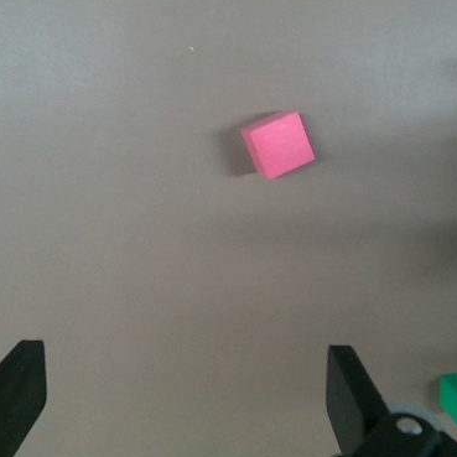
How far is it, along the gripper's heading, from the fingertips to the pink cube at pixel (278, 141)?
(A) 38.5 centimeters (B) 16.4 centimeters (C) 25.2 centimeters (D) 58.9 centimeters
(A)
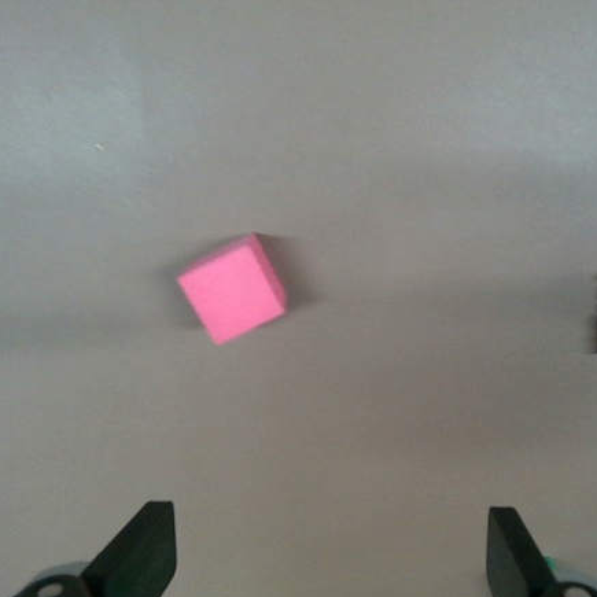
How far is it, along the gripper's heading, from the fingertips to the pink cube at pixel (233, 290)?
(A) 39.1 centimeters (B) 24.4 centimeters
(B)
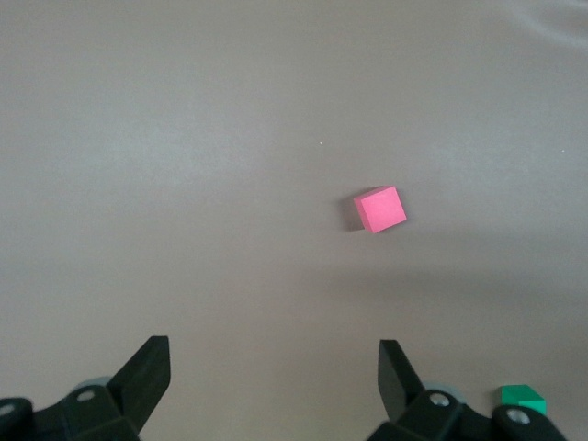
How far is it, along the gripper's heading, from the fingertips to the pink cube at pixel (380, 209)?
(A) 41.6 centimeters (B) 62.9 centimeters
(A)
